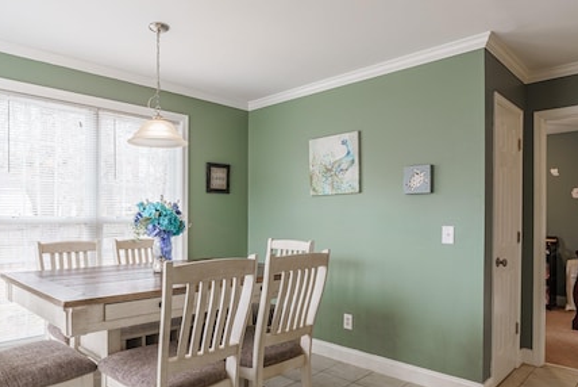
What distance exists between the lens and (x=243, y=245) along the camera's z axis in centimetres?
442

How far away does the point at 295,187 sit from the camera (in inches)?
160

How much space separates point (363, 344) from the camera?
11.2 ft

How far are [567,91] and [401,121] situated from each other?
55.9 inches

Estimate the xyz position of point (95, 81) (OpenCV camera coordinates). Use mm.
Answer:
(-1618, -921, 3246)

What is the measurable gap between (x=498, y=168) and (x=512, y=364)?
5.37 feet

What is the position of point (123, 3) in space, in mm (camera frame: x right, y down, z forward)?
(-976, -1104, 2339)

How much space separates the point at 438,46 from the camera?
314 cm

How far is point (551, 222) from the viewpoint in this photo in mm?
6195

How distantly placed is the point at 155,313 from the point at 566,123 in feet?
18.9

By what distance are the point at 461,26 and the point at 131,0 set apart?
208 centimetres

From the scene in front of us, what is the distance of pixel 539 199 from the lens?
3.71 metres

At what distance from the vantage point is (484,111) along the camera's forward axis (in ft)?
9.71

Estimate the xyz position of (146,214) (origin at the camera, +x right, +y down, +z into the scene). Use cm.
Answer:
(-87, 13, 234)

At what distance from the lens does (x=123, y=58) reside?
3153 millimetres

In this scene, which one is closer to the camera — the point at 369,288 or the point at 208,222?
the point at 369,288

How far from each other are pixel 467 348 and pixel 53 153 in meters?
3.41

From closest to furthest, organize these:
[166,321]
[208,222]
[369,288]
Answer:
[166,321] → [369,288] → [208,222]

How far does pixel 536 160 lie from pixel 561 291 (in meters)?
3.26

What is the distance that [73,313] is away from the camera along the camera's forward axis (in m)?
1.51

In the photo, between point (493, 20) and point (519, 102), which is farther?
point (519, 102)

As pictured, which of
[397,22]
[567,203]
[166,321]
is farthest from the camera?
[567,203]

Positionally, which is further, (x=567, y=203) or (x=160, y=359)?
(x=567, y=203)
